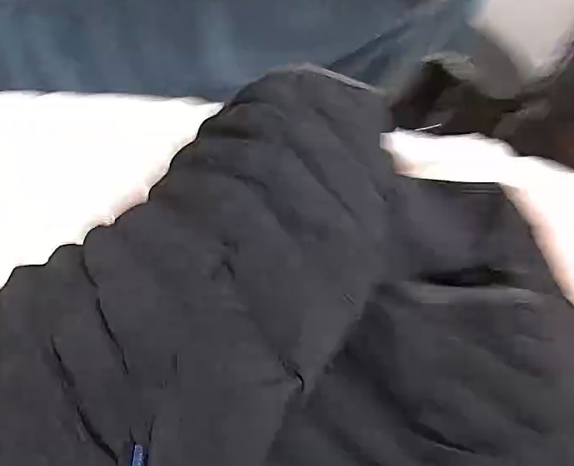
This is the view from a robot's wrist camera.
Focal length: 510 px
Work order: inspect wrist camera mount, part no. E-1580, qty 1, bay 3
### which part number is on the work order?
The work order lists part number E-1580.

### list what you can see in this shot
A black quilted puffy garment, a bright white surface under it, a blue-grey fabric-like area behind, and some blurry dark and pale shapes at top right.

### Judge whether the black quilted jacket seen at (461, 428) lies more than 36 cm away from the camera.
no

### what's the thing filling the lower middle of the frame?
a black quilted puffy jacket

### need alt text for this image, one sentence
A slightly blurry close-up of a dark puffy jacket bunched up on a white surface.

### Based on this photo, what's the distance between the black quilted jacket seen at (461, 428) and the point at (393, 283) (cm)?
7.8 cm

